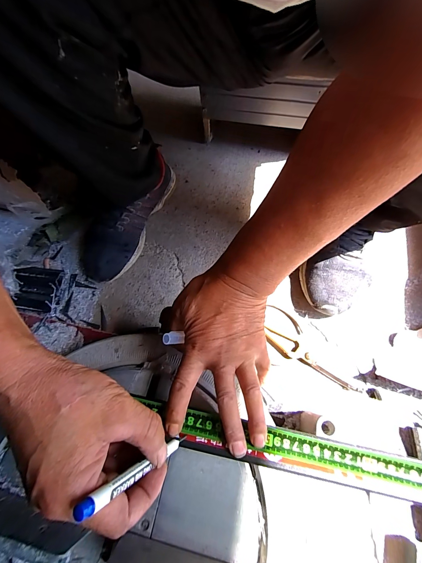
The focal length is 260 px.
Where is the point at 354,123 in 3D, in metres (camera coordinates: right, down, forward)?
(0.096, -0.106, 0.176)

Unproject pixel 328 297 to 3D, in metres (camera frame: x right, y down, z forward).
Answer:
(0.185, 0.024, 0.413)

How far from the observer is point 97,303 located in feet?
1.577

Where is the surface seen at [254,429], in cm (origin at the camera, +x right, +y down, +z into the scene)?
(4.3, 14.6, 25.9)

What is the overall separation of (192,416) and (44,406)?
151mm

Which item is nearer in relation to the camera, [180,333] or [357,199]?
[357,199]

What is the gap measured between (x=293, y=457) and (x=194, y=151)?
624 millimetres

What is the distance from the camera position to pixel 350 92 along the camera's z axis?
0.175 metres

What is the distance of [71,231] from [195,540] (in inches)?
21.14

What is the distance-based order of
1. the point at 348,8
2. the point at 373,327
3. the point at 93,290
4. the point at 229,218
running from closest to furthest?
the point at 348,8 → the point at 373,327 → the point at 93,290 → the point at 229,218

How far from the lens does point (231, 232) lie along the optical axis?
527 mm

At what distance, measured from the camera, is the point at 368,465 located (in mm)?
254

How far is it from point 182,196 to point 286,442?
487 millimetres

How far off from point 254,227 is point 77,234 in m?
0.440

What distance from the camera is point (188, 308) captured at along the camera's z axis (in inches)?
11.08

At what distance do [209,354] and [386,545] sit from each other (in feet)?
1.020

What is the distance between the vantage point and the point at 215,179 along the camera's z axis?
592 mm

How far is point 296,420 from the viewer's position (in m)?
0.358

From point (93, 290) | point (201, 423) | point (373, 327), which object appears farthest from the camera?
point (93, 290)

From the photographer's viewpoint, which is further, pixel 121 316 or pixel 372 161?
pixel 121 316

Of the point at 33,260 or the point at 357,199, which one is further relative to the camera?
the point at 33,260

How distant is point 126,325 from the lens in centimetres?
45.8

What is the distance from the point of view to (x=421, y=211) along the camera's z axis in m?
0.343
